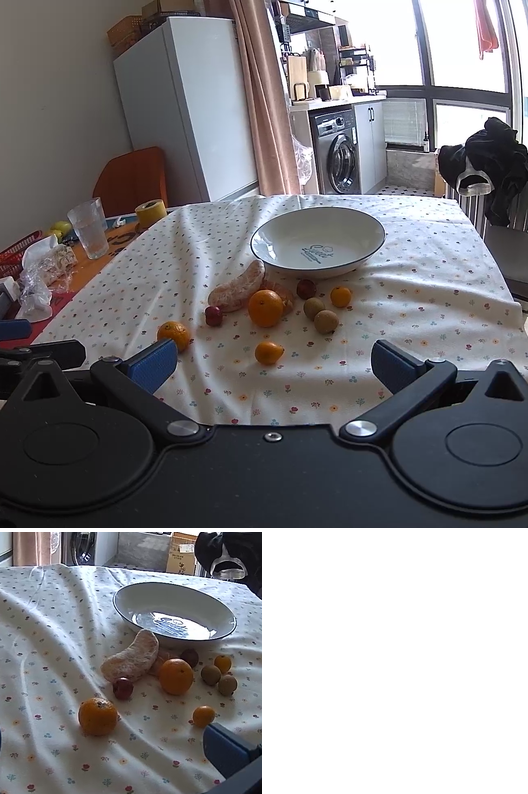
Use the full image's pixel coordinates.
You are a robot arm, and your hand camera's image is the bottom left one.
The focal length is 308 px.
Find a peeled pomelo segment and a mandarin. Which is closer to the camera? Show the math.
Peeled pomelo segment: pixel (131, 660), depth ≈ 38.8 cm
Mandarin: pixel (98, 715), depth ≈ 30.2 cm
Compare the depths: 30.2 < 38.8
Closer: mandarin
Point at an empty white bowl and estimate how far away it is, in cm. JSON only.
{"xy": [175, 616], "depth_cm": 54.2}
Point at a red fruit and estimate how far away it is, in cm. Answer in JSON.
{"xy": [123, 688], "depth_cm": 35.5}
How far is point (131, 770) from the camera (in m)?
0.277
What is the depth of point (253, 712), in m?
0.355
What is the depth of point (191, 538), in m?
2.650
